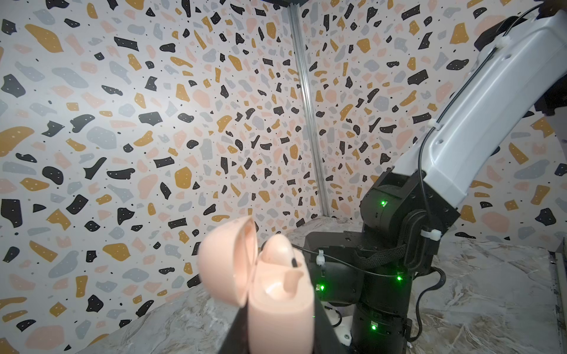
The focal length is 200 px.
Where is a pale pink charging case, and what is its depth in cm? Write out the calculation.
Pixel: (239, 278)
Endpoints: (239, 307), (305, 261)
Apparent size = √((305 - 239)² + (307 - 261)²) = 80 px
True size ≈ 3.3 cm
Depth = focal length · true size / apparent size = 200 · 3.3 / 80 = 8.2 cm
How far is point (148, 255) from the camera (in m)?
0.588
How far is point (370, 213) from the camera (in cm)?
23.7
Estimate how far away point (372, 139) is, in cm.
81.2
